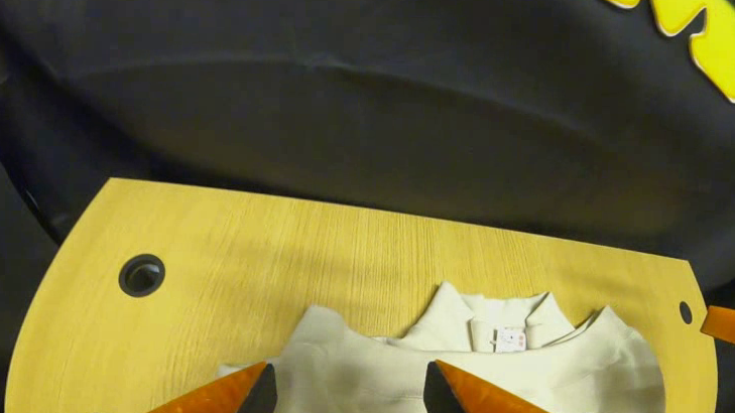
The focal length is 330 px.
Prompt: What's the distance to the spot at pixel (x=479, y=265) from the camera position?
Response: Maybe 36.2 cm.

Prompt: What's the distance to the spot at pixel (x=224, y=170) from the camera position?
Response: Maybe 33.9 cm.

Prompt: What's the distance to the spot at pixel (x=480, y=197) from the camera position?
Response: Maybe 32.8 cm.

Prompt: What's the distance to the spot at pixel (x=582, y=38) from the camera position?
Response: Maybe 17.9 cm.

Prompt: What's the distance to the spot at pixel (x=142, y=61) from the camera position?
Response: Maybe 21.8 cm.

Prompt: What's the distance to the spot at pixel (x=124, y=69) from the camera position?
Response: Maybe 22.0 cm.

